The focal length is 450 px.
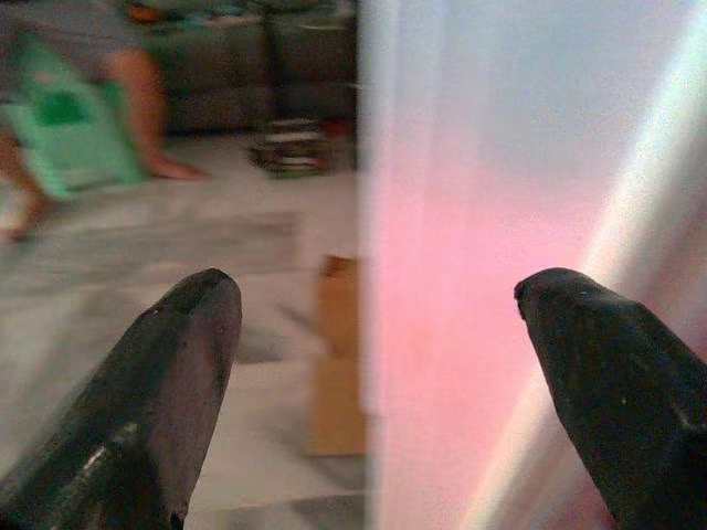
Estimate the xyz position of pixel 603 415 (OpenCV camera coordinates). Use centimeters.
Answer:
(4.2, 2.5, 7.3)

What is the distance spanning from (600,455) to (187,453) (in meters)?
0.068

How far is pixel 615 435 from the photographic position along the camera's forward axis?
2.76 inches

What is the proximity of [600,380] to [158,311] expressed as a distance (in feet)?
0.250

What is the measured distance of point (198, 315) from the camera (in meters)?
0.076

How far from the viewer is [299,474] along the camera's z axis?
865mm

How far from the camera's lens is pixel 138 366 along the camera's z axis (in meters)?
0.064

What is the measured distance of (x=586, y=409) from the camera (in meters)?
0.078

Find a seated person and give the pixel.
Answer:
[137,102]

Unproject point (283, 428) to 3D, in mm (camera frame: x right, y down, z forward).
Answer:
(-142, 344, 919)

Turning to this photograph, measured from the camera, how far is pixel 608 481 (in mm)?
73

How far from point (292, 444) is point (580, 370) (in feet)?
2.970

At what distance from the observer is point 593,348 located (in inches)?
2.98

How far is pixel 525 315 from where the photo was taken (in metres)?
0.104
